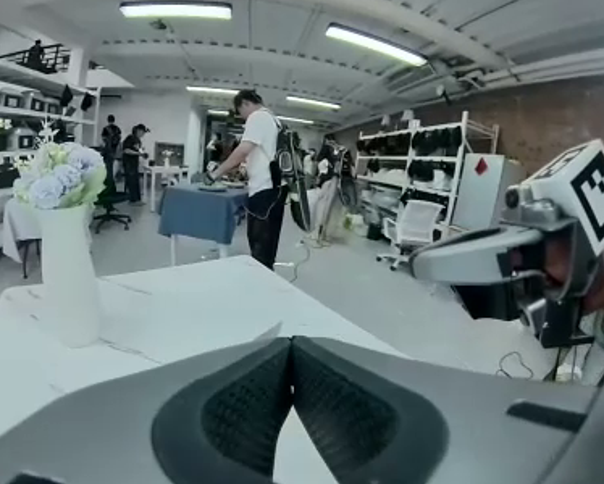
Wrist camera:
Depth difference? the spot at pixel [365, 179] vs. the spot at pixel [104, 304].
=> 4.31 m.
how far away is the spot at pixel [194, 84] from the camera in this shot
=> 4.22 m.
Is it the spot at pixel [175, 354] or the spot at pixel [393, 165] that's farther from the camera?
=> The spot at pixel [393, 165].
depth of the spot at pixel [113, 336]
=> 0.36 m.
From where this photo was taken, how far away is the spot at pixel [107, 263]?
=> 1.95 m.
